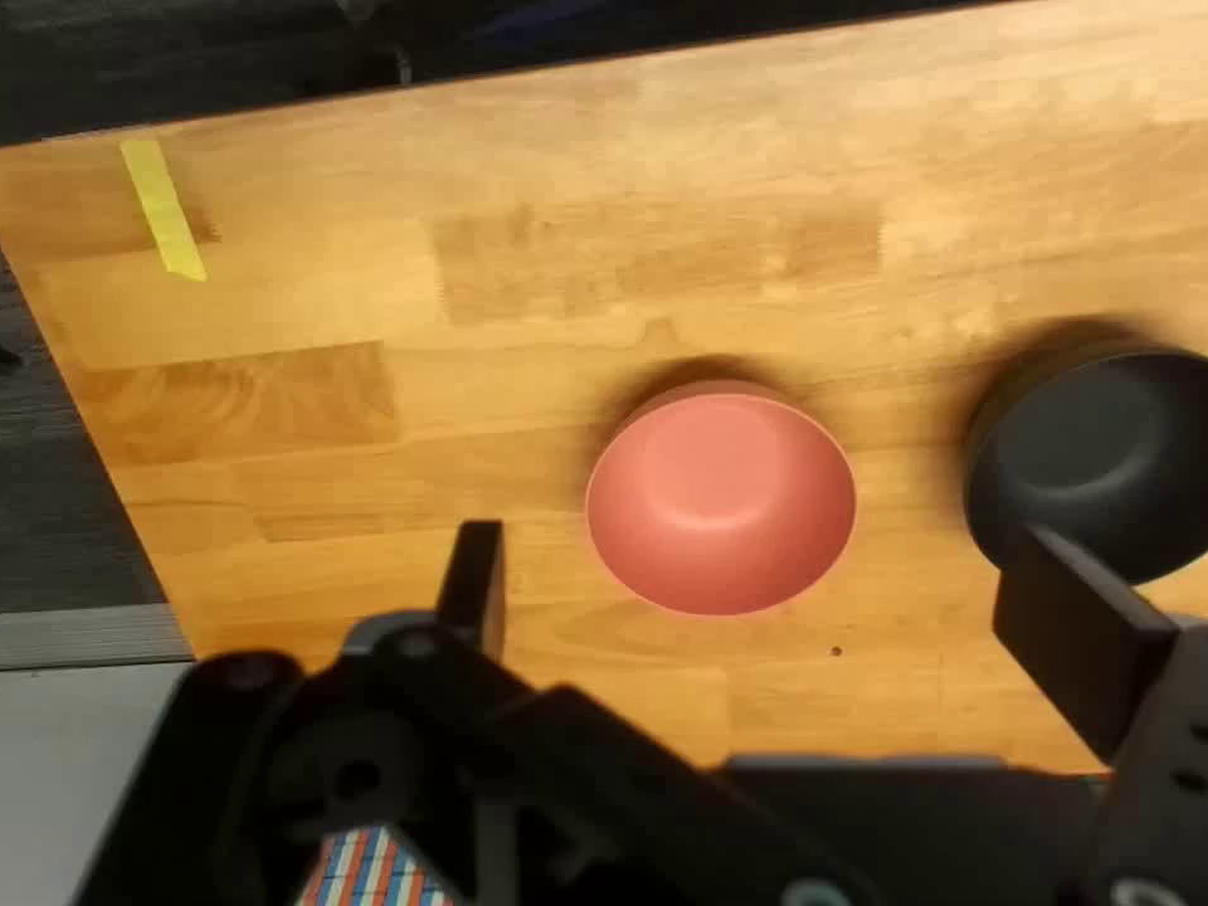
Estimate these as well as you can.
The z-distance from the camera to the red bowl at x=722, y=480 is 646 millimeters.
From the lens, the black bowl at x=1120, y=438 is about 605 millimeters away.
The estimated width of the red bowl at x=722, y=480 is 172 millimeters.
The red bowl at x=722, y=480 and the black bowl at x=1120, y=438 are 259 millimeters apart.
